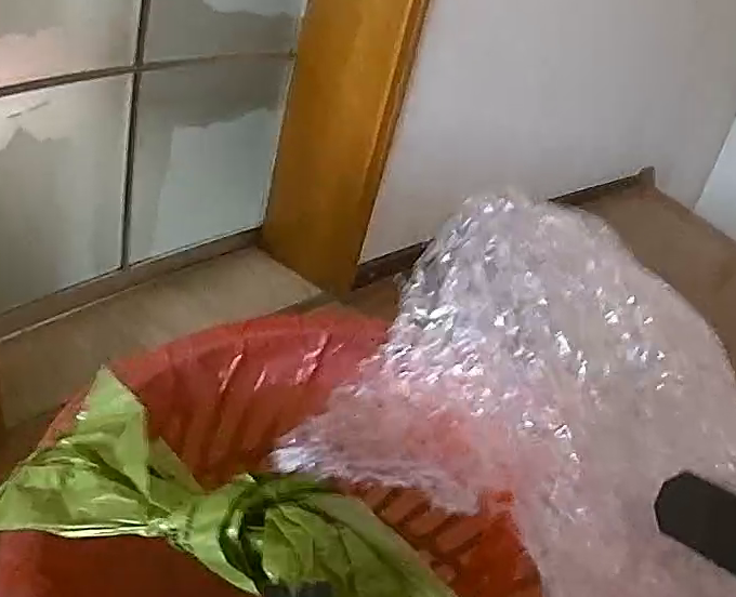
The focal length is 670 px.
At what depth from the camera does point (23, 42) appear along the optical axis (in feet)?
3.405

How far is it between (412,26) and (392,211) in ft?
1.765

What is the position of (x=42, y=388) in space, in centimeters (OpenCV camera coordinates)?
(-65.4, 16.3, 122.2)

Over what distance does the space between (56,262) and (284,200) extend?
2.033 ft

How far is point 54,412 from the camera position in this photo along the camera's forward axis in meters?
1.181

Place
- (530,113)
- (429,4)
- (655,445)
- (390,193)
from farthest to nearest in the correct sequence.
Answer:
(530,113)
(390,193)
(429,4)
(655,445)

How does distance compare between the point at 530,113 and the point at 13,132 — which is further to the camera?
the point at 530,113

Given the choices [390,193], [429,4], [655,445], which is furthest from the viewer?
[390,193]

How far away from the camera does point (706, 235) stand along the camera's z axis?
11.351ft

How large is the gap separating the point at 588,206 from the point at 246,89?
1960 mm

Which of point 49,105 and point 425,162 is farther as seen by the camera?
point 425,162

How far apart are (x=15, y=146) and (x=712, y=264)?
309.2 cm

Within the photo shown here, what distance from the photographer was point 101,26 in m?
1.151

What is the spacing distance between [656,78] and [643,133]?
0.345m

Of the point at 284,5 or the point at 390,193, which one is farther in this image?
the point at 390,193

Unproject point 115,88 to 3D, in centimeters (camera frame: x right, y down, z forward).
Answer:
(-49.7, -45.3, 125.5)

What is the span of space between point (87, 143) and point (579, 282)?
50.70 inches

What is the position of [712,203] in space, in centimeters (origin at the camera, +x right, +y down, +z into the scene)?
(259.1, -82.9, 453.5)

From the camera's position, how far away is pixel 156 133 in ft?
4.598

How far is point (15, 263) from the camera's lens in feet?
4.160

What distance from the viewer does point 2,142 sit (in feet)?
3.631

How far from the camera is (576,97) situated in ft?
7.510

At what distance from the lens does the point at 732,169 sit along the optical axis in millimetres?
4451
